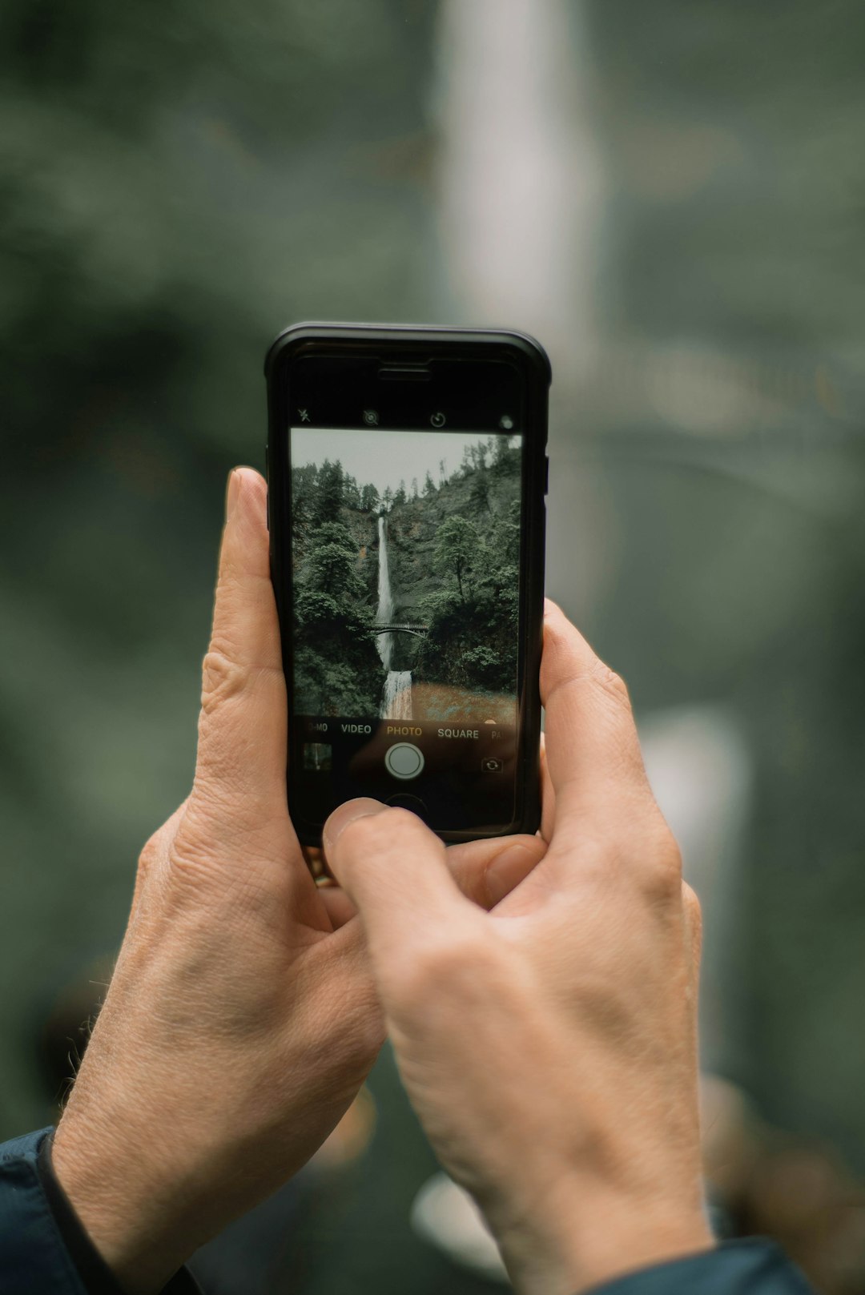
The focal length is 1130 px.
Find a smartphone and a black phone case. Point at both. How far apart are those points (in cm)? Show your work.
Smartphone: pixel (409, 569), depth ≈ 31.4 cm
Black phone case: pixel (533, 509), depth ≈ 30.6 cm
Offset in the image plane ≈ 3.7 cm
Depth offset = 31.4 - 30.6 = 0.8 cm
Distance = sqrt(offset in the image plane^2 + depth offset^2) = sqrt(3.7^2 + 0.8^2) = 3.8 cm
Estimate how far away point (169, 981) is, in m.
0.285
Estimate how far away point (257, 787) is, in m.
0.293
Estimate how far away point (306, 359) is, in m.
0.309
